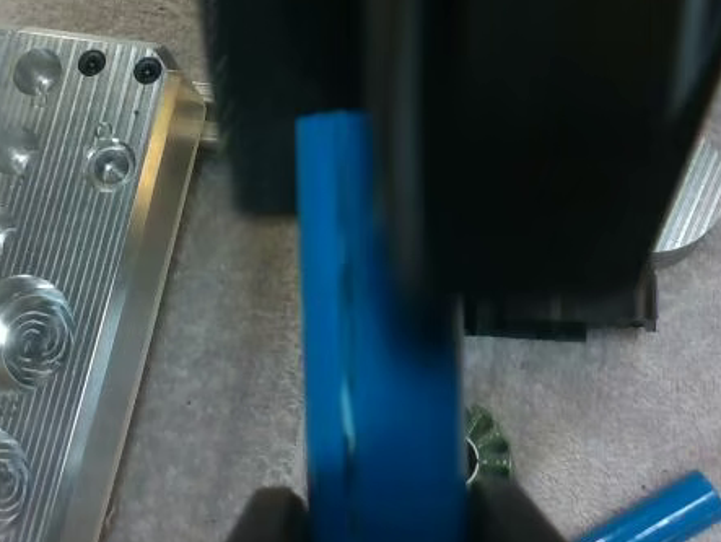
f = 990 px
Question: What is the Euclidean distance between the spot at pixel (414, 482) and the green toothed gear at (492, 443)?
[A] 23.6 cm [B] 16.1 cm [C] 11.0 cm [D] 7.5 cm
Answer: A

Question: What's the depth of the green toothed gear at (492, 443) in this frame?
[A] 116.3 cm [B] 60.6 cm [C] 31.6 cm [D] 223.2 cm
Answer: C

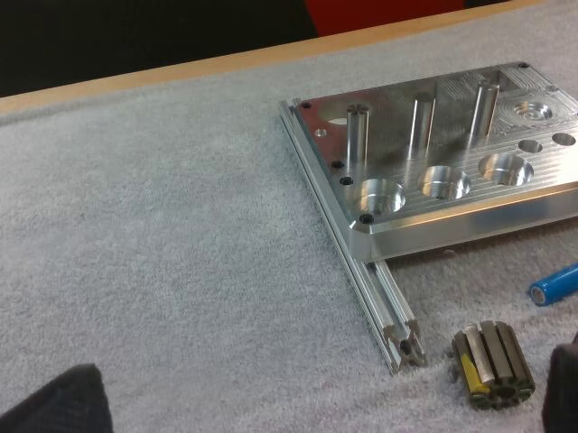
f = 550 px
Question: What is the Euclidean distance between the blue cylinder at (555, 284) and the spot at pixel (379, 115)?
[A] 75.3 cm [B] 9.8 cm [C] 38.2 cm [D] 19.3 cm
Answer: D

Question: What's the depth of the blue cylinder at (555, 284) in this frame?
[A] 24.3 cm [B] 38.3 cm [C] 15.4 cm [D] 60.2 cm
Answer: B

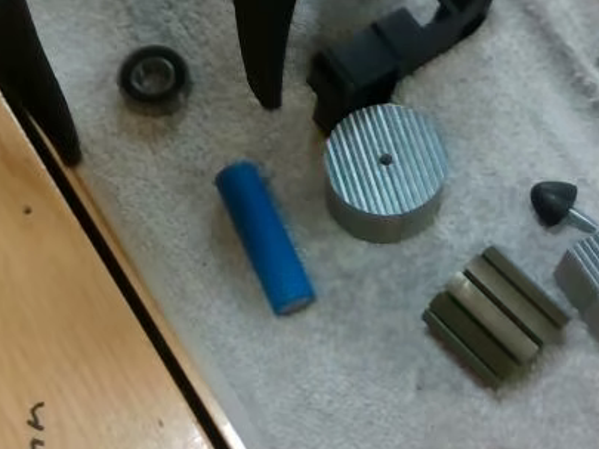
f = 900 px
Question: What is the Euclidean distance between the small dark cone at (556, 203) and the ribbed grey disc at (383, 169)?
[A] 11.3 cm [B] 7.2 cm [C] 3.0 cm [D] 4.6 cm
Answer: B

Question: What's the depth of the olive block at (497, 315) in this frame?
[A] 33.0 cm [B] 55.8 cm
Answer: A

